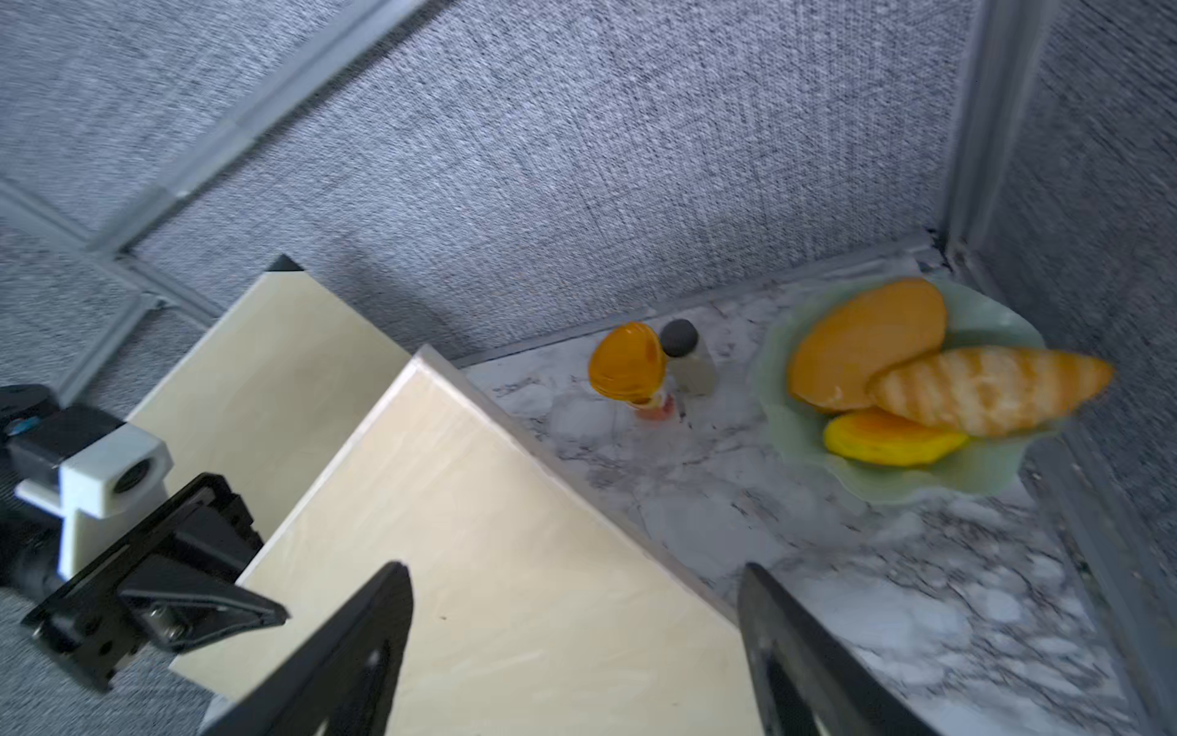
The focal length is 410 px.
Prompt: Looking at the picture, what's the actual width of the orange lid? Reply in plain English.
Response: It's about 9.0 centimetres across.

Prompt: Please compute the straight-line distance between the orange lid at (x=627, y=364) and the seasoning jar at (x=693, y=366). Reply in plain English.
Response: Around 8.2 centimetres, point to point.

